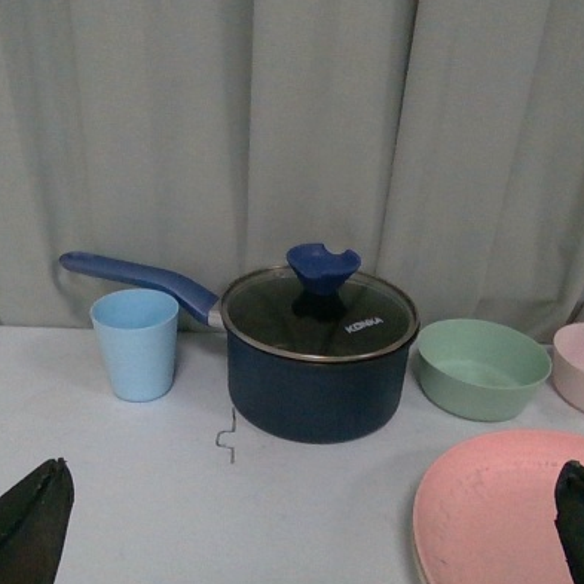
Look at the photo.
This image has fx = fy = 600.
**Question:** How far must the jaws travel forward to reach the level of the pink plate at column 491, row 560, in centimetres? Just the number.
**Answer:** 18.5

**Question:** Work out how far left or right the pink plate at column 491, row 560 is from the claw. (in centimetres)
**Answer:** right by 15.1

**Question:** In this wrist-cam shot, should you move up or down to point straight at the pink plate at column 491, row 560?
**Answer:** down

